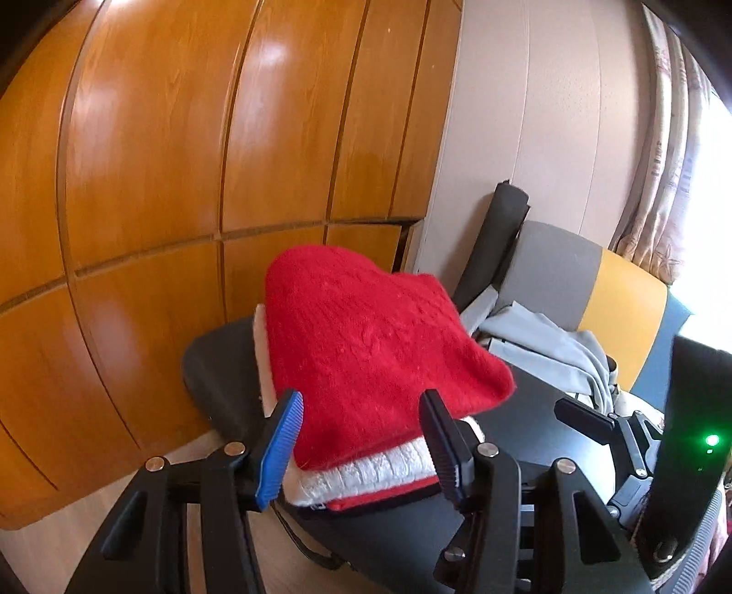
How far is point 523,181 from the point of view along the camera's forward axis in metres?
1.035

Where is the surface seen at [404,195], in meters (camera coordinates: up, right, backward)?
(0.512, 0.188, -1.086)

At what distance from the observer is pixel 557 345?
2.457 ft

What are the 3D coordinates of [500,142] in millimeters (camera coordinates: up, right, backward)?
(836, 673, -1024)

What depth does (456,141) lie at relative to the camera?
3.760 feet

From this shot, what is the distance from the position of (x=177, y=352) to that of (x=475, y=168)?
141.6 cm

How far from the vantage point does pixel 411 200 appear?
115.3cm

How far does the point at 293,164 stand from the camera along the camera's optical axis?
2.034ft

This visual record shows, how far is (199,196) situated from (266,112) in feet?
0.814

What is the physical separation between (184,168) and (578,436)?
93.6 centimetres

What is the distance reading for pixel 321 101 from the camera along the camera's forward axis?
0.579 m

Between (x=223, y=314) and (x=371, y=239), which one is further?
(x=371, y=239)

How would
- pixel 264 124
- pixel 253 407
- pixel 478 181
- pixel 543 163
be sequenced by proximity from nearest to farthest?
1. pixel 253 407
2. pixel 264 124
3. pixel 543 163
4. pixel 478 181

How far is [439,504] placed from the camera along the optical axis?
28.2 cm

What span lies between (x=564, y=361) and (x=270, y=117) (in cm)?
105.7

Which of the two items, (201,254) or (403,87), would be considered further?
(403,87)

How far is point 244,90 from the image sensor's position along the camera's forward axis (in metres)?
0.414

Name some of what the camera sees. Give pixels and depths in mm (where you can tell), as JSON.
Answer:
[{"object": "glossy wooden wardrobe", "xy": [183, 160], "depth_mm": 403}, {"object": "curtain", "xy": [668, 160]}, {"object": "black roll", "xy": [499, 238], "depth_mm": 1056}, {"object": "fuzzy red sweater", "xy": [366, 343]}, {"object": "black chair seat", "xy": [215, 366], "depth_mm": 430}]
